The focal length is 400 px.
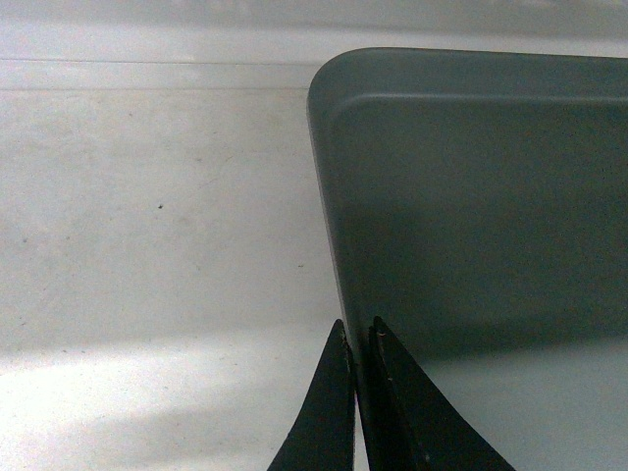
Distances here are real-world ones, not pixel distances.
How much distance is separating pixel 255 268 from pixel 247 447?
84 millimetres

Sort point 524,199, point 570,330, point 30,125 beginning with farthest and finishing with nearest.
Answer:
point 30,125 > point 524,199 > point 570,330

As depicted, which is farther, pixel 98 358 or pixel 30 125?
pixel 30 125

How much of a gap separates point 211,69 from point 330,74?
0.657 ft

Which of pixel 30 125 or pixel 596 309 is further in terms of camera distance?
pixel 30 125

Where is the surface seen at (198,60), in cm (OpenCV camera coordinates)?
(-9.4, -14.0, 30.3)

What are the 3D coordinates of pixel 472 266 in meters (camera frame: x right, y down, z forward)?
(0.046, 0.007, 0.119)

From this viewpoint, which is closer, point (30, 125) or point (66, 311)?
point (66, 311)

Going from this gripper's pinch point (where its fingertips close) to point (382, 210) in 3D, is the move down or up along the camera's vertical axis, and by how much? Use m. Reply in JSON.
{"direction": "up", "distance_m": 0.033}

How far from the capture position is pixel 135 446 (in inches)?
6.21

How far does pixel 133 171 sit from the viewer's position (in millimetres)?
260

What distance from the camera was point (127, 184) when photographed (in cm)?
25.2

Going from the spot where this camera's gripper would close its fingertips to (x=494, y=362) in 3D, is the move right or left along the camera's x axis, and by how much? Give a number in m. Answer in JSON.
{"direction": "right", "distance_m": 0.037}

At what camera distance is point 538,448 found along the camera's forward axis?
0.097 metres

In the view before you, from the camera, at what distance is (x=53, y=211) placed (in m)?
0.238

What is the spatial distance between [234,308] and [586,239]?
0.150m

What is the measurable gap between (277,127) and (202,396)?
7.98 inches

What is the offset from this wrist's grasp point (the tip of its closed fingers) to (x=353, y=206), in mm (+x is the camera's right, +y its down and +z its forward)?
(2, -34, 26)

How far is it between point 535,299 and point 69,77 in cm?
34.0

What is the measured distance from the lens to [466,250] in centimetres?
12.2

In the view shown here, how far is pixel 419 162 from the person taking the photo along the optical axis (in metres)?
0.141

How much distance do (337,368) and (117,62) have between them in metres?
0.310

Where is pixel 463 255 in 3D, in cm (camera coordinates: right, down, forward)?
(4.4, 0.4, 12.1)

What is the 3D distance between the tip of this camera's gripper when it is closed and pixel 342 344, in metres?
0.016

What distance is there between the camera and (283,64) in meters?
0.316

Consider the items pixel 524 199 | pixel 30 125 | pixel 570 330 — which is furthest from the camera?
pixel 30 125

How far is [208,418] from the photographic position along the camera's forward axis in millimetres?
166
